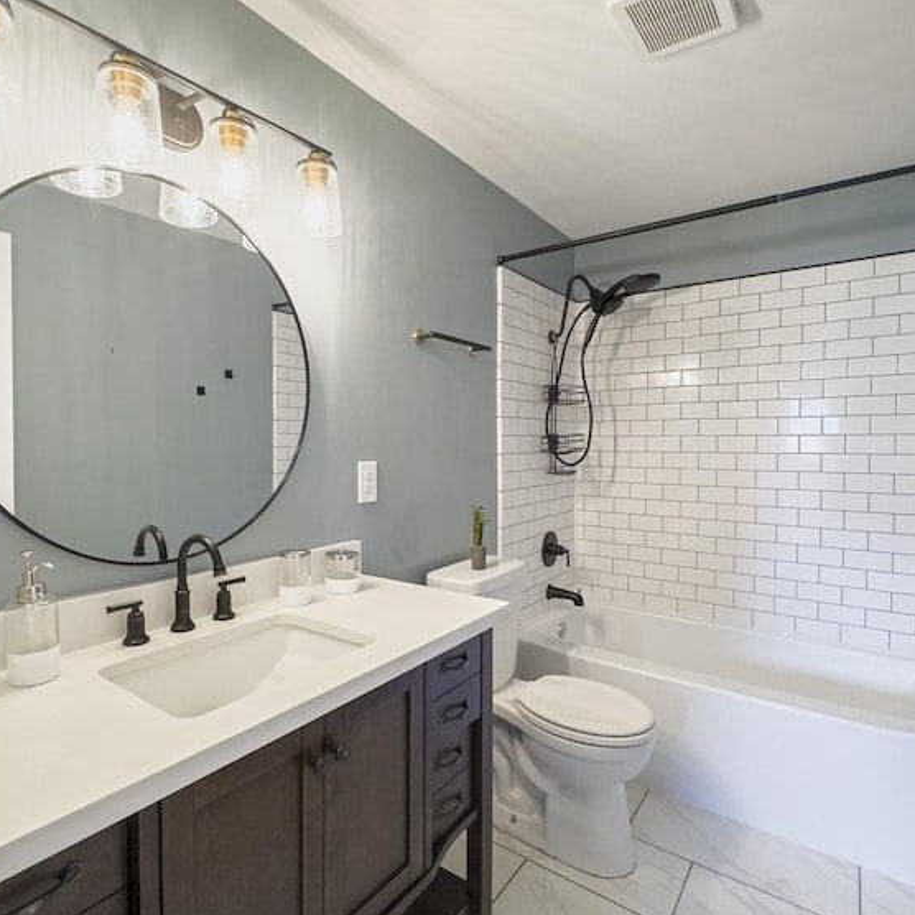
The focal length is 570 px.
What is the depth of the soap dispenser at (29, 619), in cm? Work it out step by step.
Edges: (30, 551), (30, 687)
True size ~ 23.3 cm
Size in the image = 687 - 551 = 136 px
Depth = focal length * true size / size in the image = 570 * 23.3 / 136 = 97.7 cm
